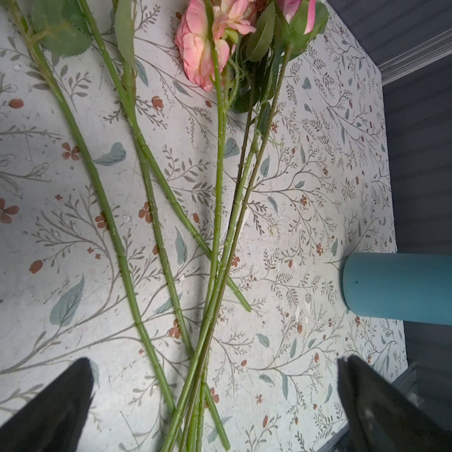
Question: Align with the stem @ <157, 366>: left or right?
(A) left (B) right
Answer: A

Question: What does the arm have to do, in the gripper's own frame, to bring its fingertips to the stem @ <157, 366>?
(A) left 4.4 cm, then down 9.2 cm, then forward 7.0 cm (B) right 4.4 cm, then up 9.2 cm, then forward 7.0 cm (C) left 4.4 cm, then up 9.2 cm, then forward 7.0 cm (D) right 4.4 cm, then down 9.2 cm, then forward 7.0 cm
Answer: A

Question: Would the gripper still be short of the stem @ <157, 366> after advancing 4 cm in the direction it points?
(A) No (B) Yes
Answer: B

